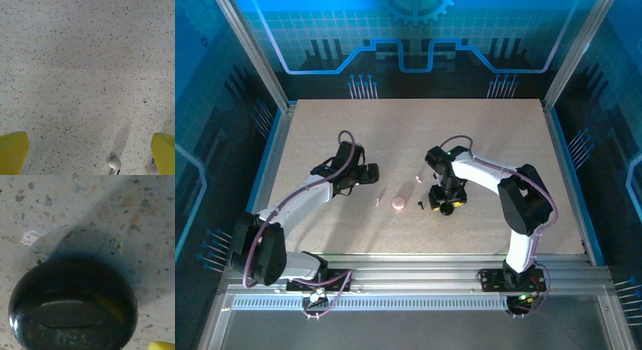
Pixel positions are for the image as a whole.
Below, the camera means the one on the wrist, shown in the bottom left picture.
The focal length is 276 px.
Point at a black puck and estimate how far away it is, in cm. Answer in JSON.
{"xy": [72, 309], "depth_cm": 9.4}
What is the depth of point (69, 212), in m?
0.096
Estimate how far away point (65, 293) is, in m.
0.092
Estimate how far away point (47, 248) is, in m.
0.105
